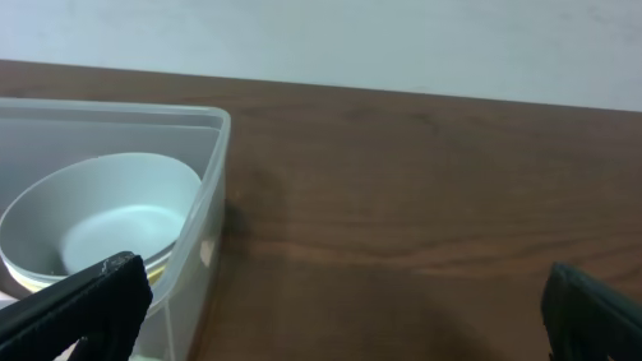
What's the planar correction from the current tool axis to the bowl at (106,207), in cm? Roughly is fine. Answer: left: 17 cm; down: 10 cm
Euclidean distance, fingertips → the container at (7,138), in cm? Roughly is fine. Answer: 34 cm
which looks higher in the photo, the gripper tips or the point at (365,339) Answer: the gripper tips
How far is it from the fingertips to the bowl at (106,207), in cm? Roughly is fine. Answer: 27 cm
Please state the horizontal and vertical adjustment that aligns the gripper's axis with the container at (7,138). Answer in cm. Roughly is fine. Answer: left: 26 cm; down: 6 cm
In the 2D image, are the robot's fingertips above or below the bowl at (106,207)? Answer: below
